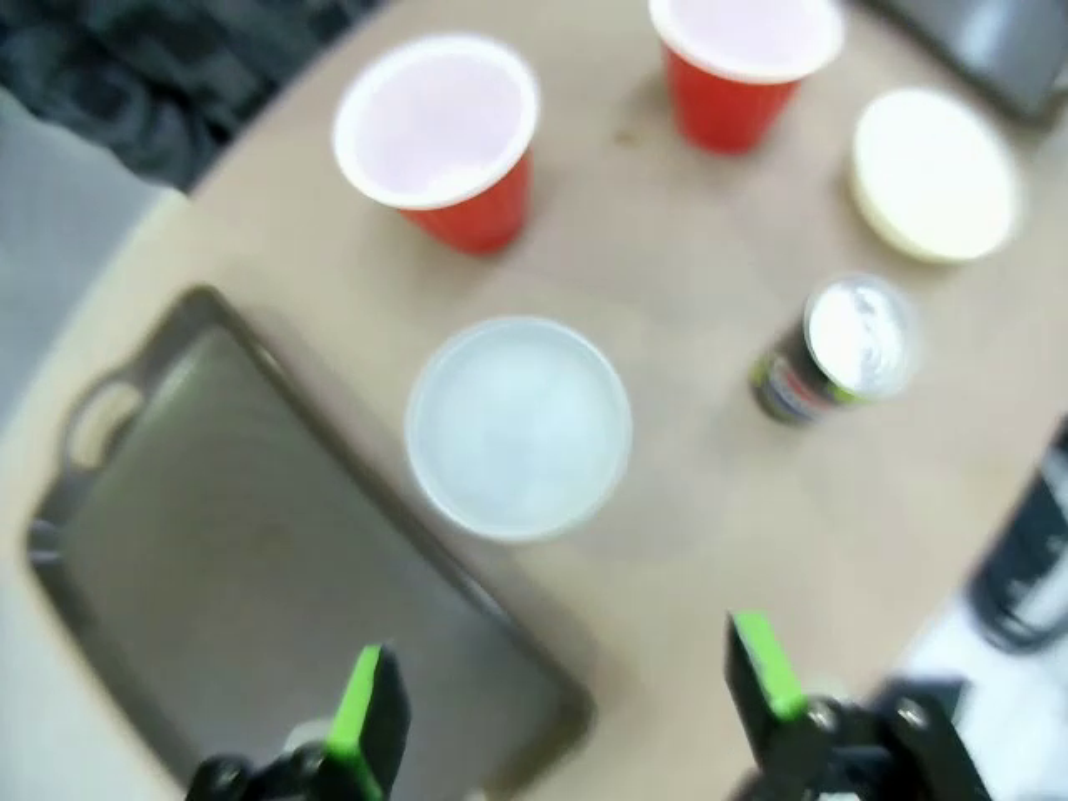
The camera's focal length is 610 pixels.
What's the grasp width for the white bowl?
roughly 11.5 cm

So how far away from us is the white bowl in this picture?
roughly 34.7 cm

